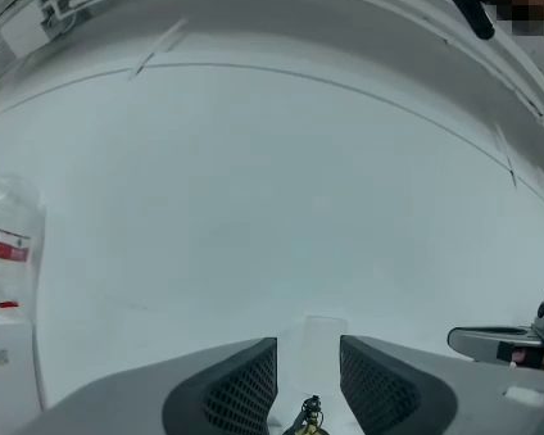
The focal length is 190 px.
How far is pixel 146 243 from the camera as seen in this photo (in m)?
0.61

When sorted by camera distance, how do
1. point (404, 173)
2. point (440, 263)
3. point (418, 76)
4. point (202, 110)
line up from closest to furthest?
point (440, 263)
point (404, 173)
point (202, 110)
point (418, 76)

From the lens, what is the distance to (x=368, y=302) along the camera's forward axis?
0.54 m

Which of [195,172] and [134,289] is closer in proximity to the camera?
[134,289]

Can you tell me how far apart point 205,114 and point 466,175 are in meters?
1.34

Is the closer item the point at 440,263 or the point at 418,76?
the point at 440,263

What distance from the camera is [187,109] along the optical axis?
79.6cm

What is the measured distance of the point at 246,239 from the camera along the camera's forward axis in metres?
0.61

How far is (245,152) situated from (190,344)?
669 mm

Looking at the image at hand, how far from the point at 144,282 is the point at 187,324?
0.640 feet

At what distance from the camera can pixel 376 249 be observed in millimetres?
599

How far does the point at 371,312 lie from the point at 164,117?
1119 millimetres

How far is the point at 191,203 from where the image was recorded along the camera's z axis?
653 millimetres

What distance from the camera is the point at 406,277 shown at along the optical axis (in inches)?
22.09

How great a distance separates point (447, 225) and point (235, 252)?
2.865ft

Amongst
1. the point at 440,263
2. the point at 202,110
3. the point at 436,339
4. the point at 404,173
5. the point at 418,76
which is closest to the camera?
the point at 436,339

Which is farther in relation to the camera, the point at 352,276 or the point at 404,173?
the point at 404,173

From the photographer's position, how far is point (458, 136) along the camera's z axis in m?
0.82

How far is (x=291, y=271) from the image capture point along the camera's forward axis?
0.58m

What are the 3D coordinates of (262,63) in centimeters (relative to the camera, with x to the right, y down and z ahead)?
(-8.1, -81.5, 90.5)

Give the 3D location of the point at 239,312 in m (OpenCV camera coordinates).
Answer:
(-0.104, 0.277, 0.538)

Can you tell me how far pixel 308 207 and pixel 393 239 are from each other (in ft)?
1.10

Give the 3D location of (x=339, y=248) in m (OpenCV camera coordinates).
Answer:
(0.220, 0.101, 0.602)
